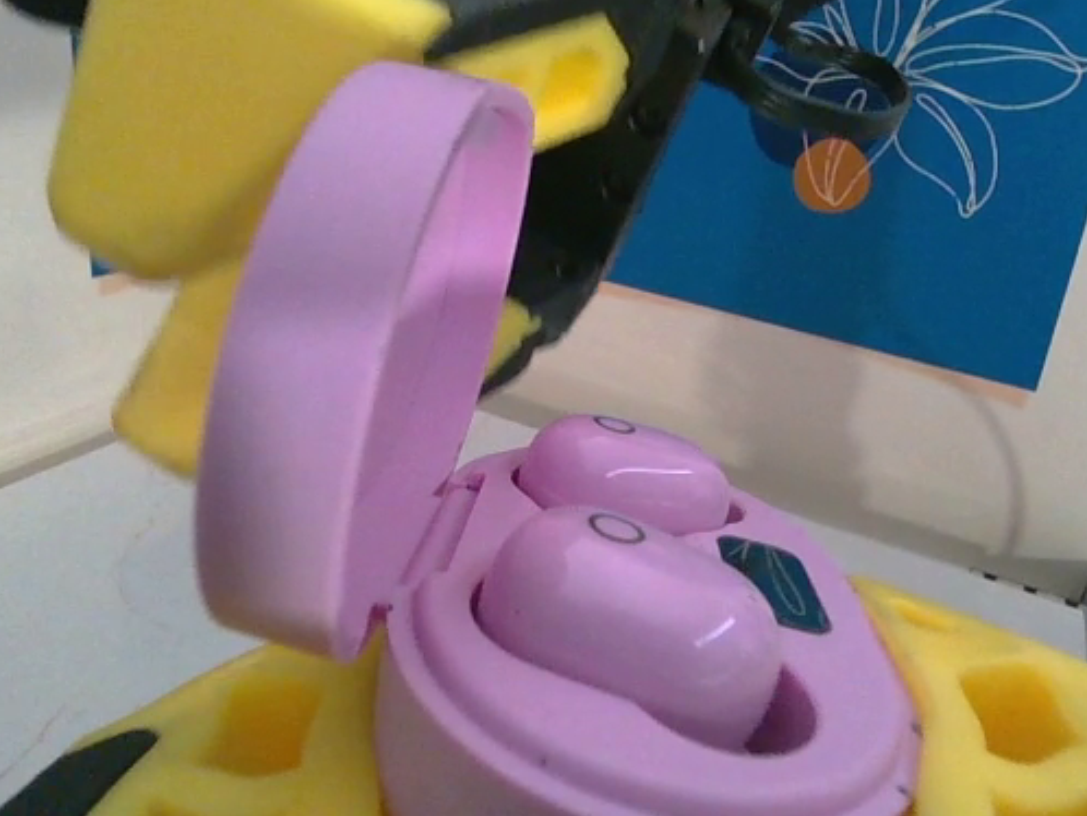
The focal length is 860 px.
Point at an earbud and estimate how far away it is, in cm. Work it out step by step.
Position in the image: (592, 596)
Opposite edges: (498, 551), (775, 680)
Apparent span = sqrt((775 - 498)^2 + (680 - 551)^2) = 306 px
True span: about 2.2 cm
Depth = focal length * true span / apparent span = 860 * 2.2 / 306 = 6.2 cm
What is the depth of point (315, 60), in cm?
7.6
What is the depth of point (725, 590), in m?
0.063
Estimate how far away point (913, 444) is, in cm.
71.7
